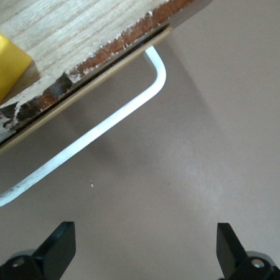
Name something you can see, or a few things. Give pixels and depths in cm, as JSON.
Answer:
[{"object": "handle", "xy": [85, 142], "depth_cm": 17.8}]

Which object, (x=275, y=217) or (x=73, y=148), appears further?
(x=275, y=217)

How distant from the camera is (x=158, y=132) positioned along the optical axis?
33.4 cm

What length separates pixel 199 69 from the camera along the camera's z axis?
33.5cm

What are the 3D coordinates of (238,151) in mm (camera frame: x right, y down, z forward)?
(147, 17, 350)

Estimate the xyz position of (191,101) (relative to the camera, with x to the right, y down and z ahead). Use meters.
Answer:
(0.073, -0.055, 0.337)

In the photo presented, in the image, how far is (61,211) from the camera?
1.069 feet

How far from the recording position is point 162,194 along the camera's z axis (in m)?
0.340

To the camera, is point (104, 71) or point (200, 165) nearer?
point (104, 71)

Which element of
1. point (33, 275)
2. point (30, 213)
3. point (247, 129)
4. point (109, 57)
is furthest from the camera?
point (247, 129)

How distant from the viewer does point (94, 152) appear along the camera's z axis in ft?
1.069

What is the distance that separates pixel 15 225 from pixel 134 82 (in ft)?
0.792

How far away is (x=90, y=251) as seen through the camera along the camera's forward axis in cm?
33.4

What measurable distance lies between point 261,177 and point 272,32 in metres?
0.220

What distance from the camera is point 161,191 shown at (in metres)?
0.340

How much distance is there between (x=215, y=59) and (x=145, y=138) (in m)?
0.150

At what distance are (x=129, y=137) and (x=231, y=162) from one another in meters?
0.156

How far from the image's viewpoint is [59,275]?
5.19 inches
